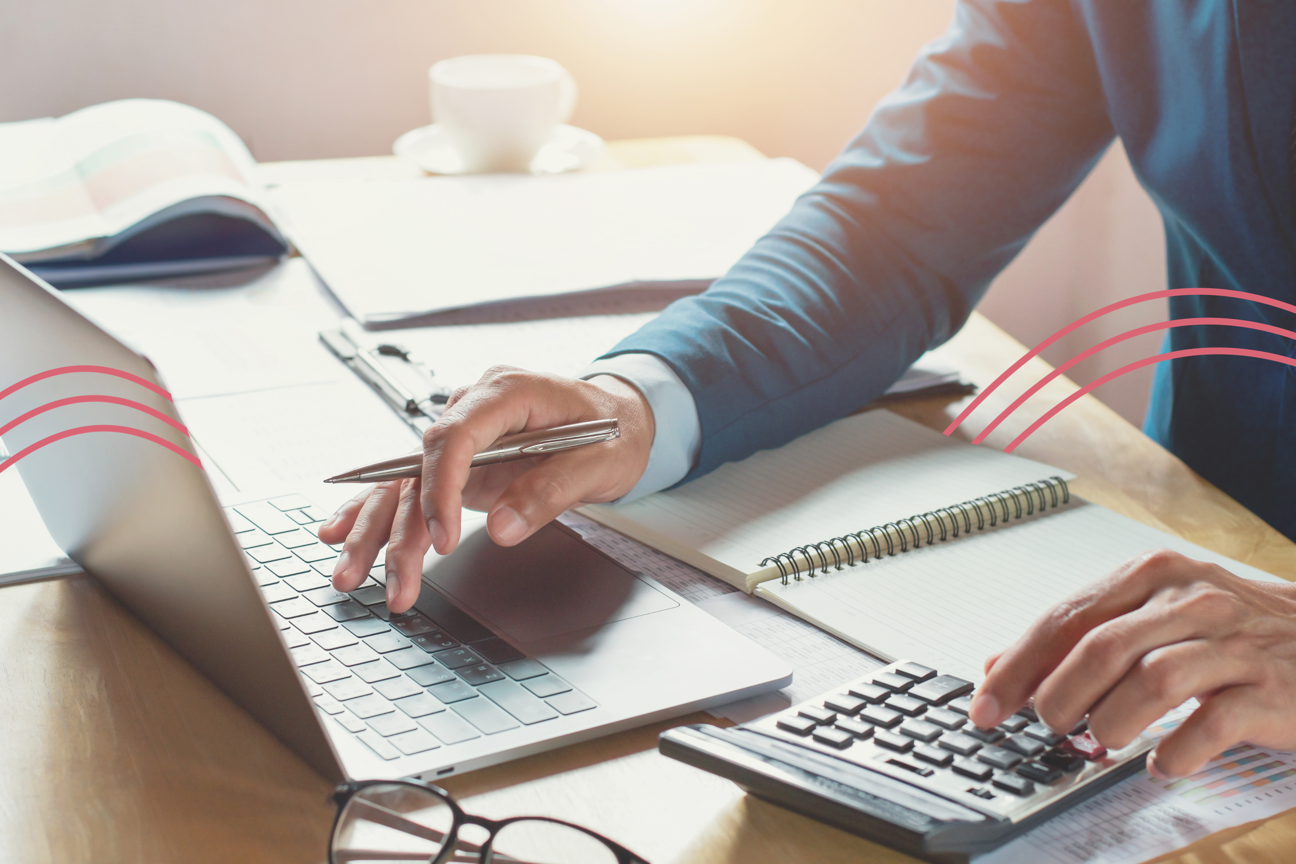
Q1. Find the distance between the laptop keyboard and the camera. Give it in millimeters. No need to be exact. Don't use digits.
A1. seven hundred forty millimetres

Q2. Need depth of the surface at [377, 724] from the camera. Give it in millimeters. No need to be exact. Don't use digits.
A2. six hundred ninety-four millimetres

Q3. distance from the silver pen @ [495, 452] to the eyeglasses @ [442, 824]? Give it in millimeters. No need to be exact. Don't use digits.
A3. two hundred twenty-two millimetres

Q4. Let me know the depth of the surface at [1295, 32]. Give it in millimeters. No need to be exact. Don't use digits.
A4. nine hundred sixteen millimetres

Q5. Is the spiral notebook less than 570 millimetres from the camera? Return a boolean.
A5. false

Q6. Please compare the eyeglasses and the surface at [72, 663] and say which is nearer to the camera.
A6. the eyeglasses

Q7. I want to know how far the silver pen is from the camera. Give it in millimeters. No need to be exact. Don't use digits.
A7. eight hundred seventeen millimetres

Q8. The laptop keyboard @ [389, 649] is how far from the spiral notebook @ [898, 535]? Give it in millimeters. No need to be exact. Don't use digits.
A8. two hundred fifty-six millimetres

